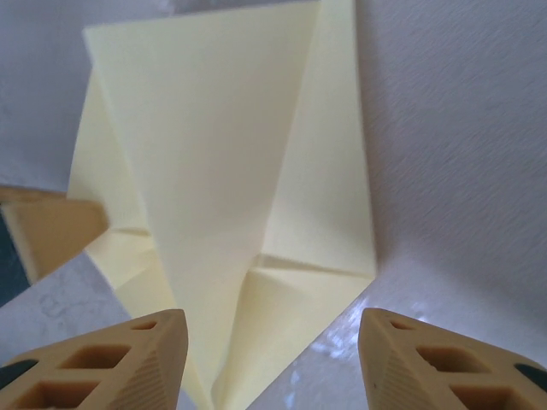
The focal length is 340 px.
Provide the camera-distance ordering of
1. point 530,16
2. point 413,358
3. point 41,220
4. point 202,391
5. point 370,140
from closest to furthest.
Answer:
1. point 413,358
2. point 530,16
3. point 370,140
4. point 41,220
5. point 202,391

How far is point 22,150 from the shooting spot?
287mm

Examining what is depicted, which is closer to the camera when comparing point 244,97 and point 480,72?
point 480,72

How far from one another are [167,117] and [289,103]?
1.94 inches

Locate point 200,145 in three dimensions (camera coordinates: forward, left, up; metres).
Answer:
(0.139, 0.029, 0.024)

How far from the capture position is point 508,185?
98mm

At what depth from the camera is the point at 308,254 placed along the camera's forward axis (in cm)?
13.9

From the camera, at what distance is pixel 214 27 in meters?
0.129

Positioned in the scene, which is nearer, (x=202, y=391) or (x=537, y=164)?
(x=537, y=164)

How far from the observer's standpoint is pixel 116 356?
73 mm

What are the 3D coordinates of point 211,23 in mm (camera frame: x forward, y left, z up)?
(129, 23, 69)

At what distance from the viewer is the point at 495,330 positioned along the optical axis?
104 millimetres

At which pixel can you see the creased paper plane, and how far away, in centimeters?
(232, 171), 14.3 centimeters

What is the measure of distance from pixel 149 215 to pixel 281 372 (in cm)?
9.3

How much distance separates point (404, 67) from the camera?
11.0 cm

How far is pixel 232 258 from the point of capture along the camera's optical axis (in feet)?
0.510

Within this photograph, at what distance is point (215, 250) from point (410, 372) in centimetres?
10.6

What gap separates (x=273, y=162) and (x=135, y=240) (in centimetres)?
8.2
